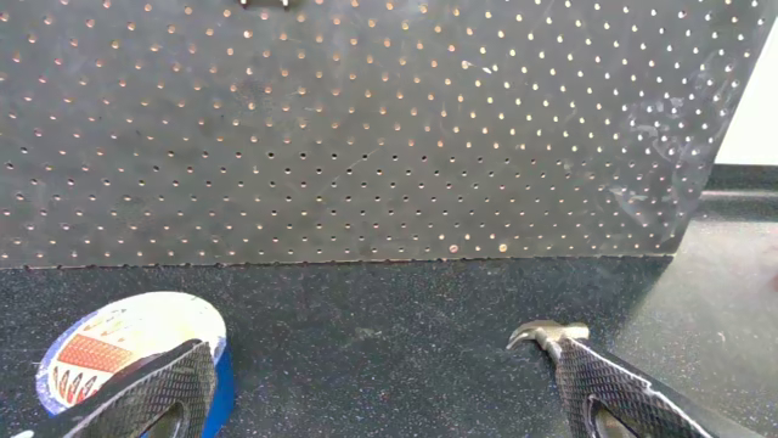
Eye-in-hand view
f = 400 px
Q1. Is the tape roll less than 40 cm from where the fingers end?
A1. Yes.

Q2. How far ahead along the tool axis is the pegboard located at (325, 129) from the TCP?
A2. 24.3 cm.

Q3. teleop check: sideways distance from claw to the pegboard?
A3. 5.4 cm left.

